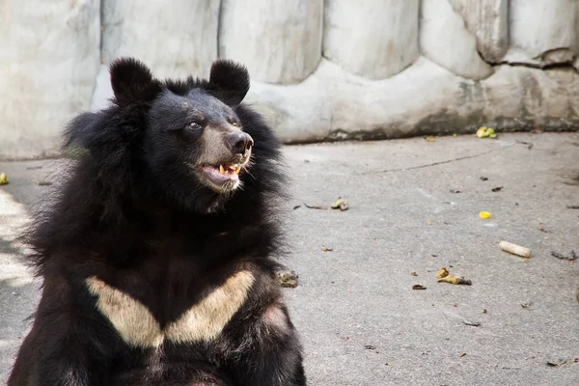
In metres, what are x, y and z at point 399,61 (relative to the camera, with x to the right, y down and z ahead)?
(0.97, -1.16, 17.28)

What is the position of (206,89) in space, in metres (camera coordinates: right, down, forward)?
(-0.32, -0.40, 7.54)

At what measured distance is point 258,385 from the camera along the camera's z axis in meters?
6.82

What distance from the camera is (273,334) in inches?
269

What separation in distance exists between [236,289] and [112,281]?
47 centimetres

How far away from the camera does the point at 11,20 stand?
46.6 ft

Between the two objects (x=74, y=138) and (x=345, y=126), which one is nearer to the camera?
(x=74, y=138)

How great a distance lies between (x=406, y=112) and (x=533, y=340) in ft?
24.9

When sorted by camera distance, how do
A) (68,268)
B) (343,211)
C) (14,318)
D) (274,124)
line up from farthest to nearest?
(274,124) → (343,211) → (14,318) → (68,268)

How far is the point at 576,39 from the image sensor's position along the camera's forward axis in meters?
18.0

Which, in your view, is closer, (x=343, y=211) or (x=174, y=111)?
(x=174, y=111)

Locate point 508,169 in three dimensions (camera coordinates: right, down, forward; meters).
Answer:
(1.74, -0.19, 15.55)

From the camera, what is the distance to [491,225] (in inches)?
513

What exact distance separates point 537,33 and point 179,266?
11.5m

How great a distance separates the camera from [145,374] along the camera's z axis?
267 inches

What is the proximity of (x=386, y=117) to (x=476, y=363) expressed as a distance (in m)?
8.04

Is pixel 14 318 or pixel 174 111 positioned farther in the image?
pixel 14 318

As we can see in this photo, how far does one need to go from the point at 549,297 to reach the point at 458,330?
3.49ft

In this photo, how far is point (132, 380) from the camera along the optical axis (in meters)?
6.75

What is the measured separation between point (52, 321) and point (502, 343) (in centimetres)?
355

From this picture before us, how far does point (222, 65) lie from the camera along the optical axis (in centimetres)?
754

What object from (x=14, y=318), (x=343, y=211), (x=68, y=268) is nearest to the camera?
(x=68, y=268)

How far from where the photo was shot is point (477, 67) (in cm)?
1770
